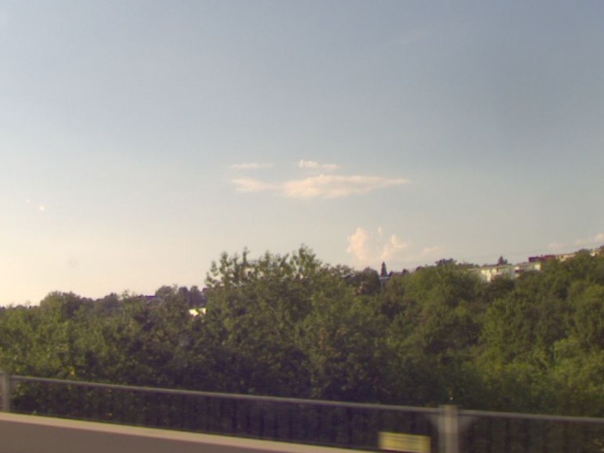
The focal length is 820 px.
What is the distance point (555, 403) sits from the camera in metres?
33.6

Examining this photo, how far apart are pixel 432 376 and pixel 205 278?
31.9 ft

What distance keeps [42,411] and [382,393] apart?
523 inches

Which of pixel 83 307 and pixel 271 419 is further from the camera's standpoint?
pixel 83 307

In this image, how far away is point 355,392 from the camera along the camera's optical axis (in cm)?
3012

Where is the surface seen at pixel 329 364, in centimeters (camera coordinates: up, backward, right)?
(-448, -2820, 86)

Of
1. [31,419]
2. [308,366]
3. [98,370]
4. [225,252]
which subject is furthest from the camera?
[225,252]

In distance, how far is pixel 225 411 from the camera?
79.0ft

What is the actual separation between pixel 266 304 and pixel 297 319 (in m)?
1.41

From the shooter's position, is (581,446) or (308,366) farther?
(581,446)

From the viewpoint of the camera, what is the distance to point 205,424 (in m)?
23.4

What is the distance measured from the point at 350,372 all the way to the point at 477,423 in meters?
6.23

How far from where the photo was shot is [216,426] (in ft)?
79.2

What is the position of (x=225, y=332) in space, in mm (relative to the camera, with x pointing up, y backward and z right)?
(-3153, -25391, -2377)

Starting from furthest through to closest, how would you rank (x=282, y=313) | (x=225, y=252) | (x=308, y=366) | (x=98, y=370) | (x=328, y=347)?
(x=225, y=252), (x=282, y=313), (x=328, y=347), (x=308, y=366), (x=98, y=370)

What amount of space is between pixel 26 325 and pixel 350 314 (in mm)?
11910

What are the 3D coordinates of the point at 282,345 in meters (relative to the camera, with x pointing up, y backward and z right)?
(-4.20, -30.48, -0.76)

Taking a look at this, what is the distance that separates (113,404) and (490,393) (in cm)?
1730

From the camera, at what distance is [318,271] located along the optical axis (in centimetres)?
3629

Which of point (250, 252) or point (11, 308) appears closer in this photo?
point (11, 308)

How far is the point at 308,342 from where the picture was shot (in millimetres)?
29727

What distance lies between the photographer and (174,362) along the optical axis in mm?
22810

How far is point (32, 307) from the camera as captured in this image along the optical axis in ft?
92.0
